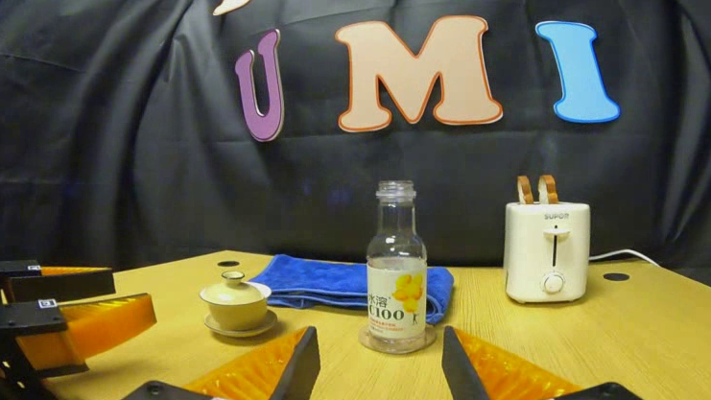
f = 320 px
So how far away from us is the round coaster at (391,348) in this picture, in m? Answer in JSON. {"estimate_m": 0.286}
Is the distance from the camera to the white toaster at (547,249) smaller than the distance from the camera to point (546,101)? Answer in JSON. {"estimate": true}
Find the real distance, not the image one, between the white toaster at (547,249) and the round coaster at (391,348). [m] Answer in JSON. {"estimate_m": 0.267}
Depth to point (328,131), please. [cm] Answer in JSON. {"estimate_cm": 72.6}
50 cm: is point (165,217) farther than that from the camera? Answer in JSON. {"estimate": true}
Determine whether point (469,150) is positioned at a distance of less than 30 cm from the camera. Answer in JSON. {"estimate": false}
